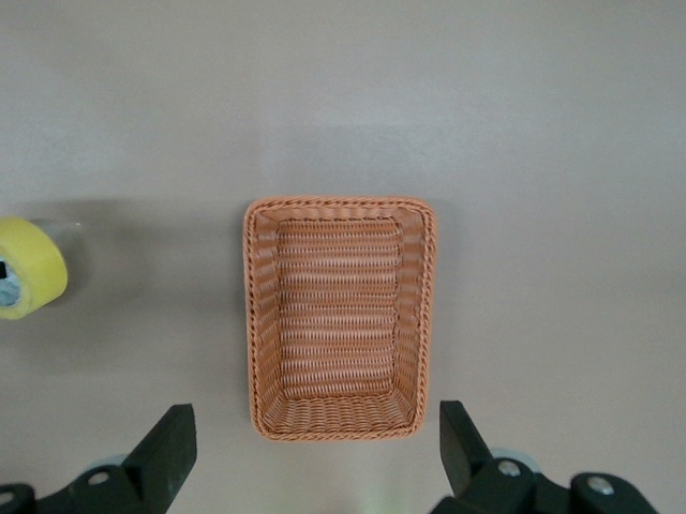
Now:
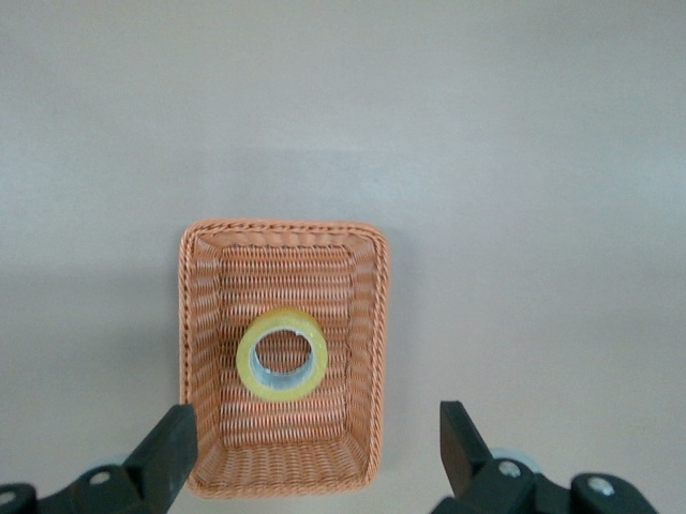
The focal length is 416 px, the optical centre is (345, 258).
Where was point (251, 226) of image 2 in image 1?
[307, 202]
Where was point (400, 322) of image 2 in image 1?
[445, 288]
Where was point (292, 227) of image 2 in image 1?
[345, 203]
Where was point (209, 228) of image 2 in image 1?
[269, 205]
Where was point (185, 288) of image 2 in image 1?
[250, 260]
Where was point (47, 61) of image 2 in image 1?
[115, 51]
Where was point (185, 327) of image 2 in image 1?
[251, 294]
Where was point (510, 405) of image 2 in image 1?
[549, 364]
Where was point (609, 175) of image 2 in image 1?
[661, 139]
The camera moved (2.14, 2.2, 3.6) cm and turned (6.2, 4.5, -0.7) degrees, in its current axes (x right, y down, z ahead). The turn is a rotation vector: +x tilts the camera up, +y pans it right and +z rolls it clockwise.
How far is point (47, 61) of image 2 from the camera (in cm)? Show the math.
Match in image 1: (115, 51)
Lens distortion: small
With the camera's turn undone = (115, 51) rotated by (-6.2, -4.5, 0.7) degrees = (85, 93)
Shift in x = 85 − 47 = 38 px
Pixels from centre = 85 − 345 = -260 px
Depth = (focal length × move right − pixels from centre × move ahead) / shift = (416 × 2.14 − (-260) × 3.6) / 38 = (890.24 − (-936)) / 38 = 1826.24 / 38 = 48.1 cm
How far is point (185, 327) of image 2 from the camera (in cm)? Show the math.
Match in image 1: (251, 294)
Lens distortion: small
With the camera's turn undone = (251, 294) rotated by (-6.2, -4.5, 0.7) degrees = (213, 340)
Shift in x = 213 − 185 = 28 px
Pixels from centre = 213 − 345 = -132 px
Depth = (focal length × move right − pixels from centre × move ahead) / shift = (416 × 2.14 − (-132) × 3.6) / 28 = (890.24 − (-475.2)) / 28 = 1365.44 / 28 = 48.8 cm
